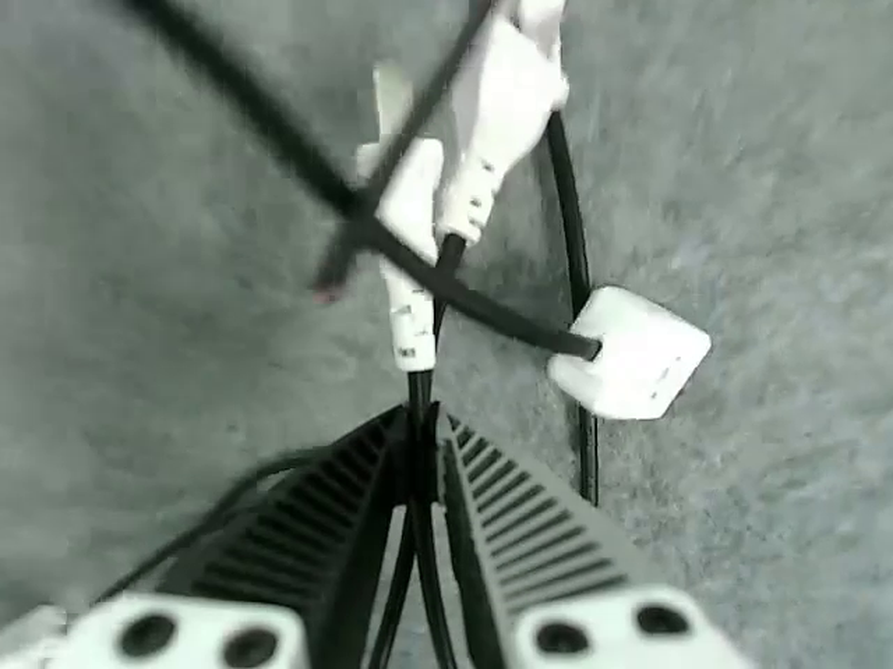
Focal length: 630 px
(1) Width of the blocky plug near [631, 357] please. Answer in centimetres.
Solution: Approximately 3.3 cm.
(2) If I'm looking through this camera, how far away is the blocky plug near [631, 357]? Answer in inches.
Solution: The depth is 6.5 in.
